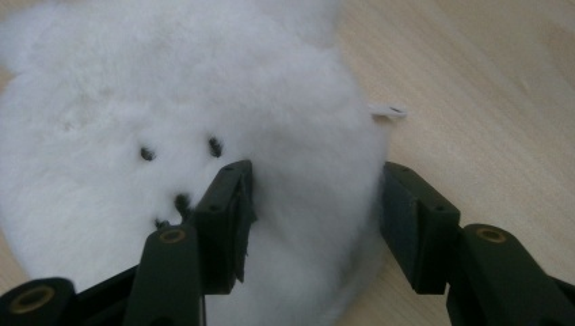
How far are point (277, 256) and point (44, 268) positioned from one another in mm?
78

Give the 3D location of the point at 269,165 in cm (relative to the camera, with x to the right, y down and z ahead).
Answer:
(-0.6, 0.1, 9.4)

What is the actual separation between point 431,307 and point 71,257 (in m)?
0.129

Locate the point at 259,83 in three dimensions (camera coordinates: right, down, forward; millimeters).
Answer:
(-9, -25, 93)

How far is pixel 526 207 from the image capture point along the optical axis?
10.6cm

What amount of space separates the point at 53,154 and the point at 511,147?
0.160 meters

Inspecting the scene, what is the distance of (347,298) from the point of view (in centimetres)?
9.4

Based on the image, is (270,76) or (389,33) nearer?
(270,76)

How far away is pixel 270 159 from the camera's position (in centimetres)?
9.4

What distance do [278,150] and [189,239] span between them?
40 mm

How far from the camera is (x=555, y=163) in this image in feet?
0.343

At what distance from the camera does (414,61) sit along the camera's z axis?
112mm

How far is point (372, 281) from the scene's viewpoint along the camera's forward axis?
0.099 metres

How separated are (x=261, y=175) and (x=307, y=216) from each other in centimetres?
1.9

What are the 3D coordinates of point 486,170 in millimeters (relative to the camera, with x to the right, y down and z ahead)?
(74, 3, 108)

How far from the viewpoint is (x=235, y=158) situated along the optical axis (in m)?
0.096

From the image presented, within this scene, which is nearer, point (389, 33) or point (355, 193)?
point (355, 193)

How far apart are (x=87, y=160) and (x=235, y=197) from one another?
0.057m

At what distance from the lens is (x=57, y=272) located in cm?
9.6

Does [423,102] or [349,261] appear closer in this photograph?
[349,261]

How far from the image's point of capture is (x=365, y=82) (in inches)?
4.51
